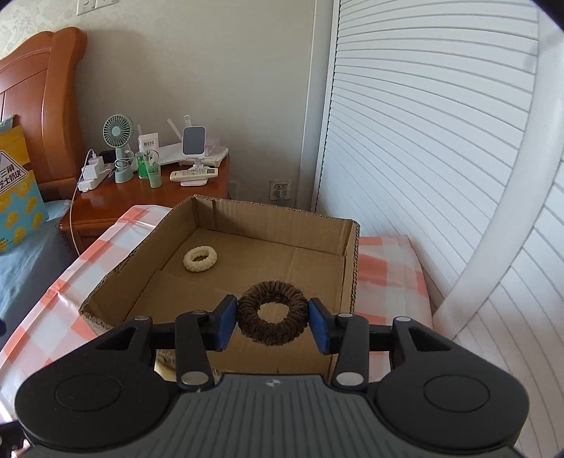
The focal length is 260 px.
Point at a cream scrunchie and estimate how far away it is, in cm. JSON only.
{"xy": [194, 266], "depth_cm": 34.0}
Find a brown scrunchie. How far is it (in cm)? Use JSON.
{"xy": [277, 291], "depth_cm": 14.1}
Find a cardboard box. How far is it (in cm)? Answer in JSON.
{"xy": [259, 242], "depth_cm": 40.5}
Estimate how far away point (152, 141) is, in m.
0.607
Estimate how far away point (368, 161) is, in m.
0.589
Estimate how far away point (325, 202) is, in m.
0.928
